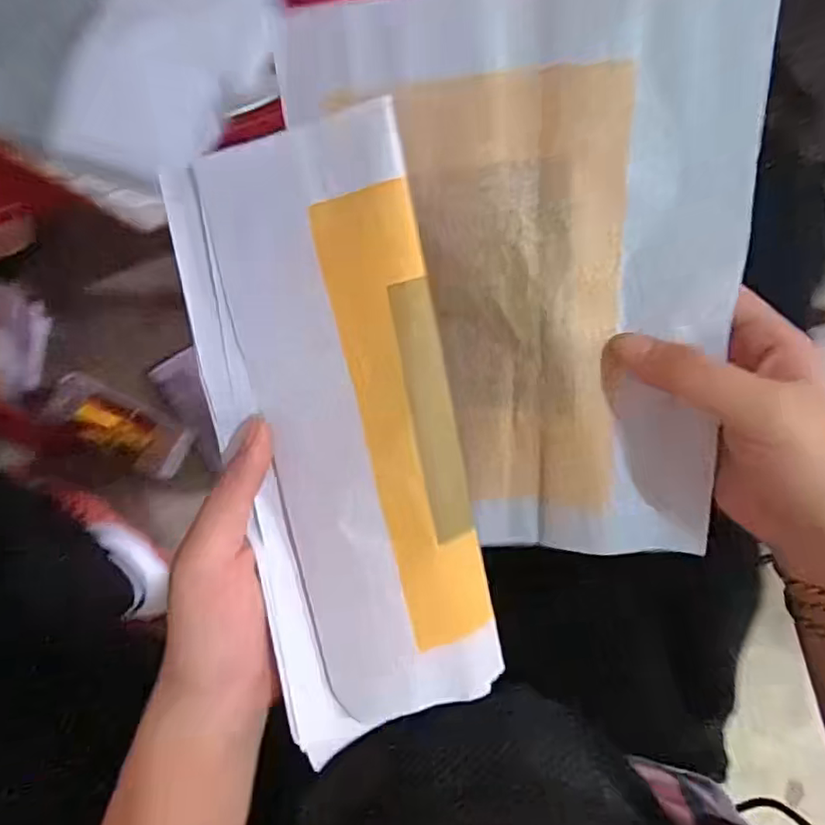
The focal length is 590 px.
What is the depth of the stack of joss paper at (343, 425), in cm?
23.5
